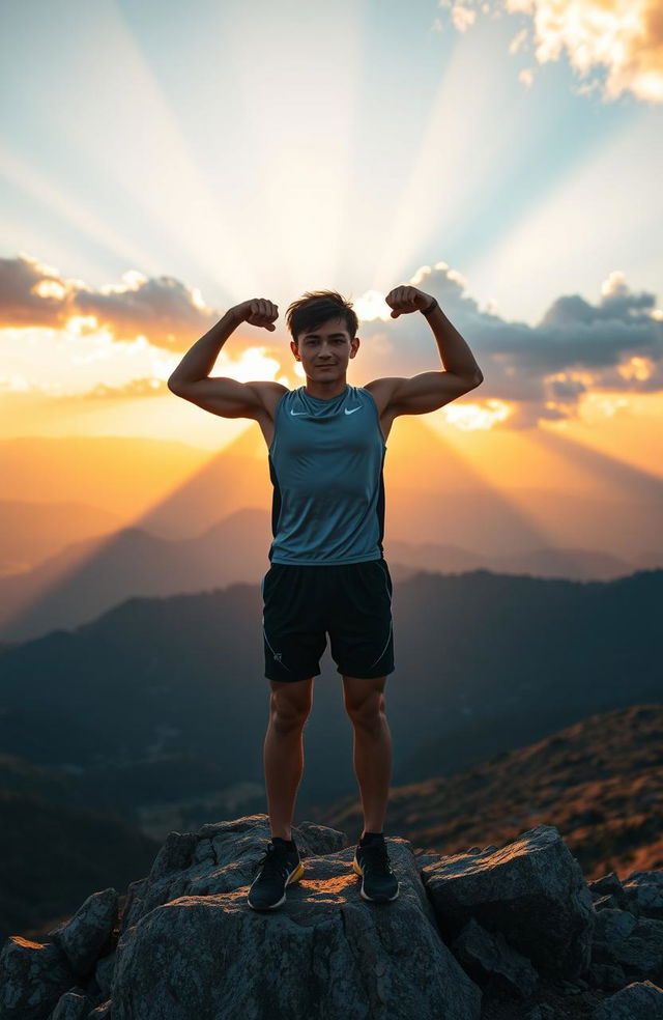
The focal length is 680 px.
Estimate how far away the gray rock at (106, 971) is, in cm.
596.9
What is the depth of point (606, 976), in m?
5.445
